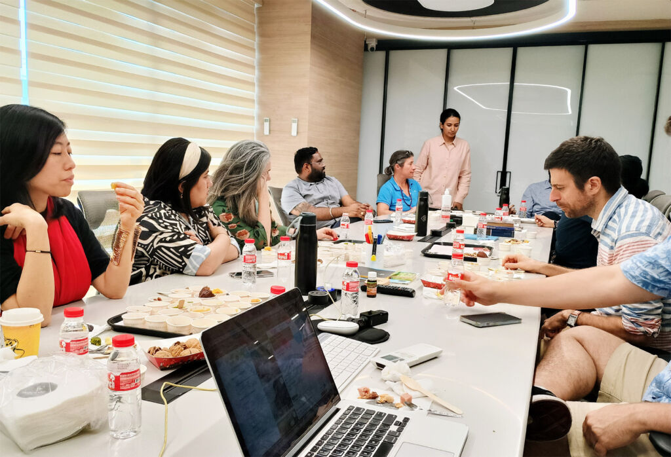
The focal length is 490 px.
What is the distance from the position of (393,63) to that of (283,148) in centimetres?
236

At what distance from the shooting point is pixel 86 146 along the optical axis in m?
3.53

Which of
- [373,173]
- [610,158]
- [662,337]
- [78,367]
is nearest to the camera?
[78,367]

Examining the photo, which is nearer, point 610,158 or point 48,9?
point 610,158

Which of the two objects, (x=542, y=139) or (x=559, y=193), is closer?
(x=559, y=193)

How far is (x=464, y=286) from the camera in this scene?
1.60 metres

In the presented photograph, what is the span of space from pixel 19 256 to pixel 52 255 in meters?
0.11

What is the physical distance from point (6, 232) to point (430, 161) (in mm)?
5311

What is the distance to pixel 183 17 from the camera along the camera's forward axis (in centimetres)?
427

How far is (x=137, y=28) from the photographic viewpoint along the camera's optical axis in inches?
150

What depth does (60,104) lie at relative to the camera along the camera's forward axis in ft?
10.9

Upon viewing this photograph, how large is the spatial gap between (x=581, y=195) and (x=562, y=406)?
132cm

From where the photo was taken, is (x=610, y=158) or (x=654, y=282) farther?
(x=610, y=158)

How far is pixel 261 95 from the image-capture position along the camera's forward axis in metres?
5.38

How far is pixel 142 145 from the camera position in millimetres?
4012

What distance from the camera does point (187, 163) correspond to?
7.07 feet

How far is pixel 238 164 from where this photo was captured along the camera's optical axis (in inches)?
111

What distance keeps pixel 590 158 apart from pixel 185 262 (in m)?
1.83

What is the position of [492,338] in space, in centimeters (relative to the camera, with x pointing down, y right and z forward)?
(32, 46, 144)

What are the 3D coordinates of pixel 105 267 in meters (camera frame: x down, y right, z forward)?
(0.14, -0.84, 1.80)

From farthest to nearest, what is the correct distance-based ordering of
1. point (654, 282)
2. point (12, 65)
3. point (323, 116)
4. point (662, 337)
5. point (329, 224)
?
point (323, 116) → point (329, 224) → point (12, 65) → point (662, 337) → point (654, 282)

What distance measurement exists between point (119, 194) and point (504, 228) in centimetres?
244

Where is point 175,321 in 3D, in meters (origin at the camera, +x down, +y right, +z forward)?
(0.25, -0.43, 1.33)
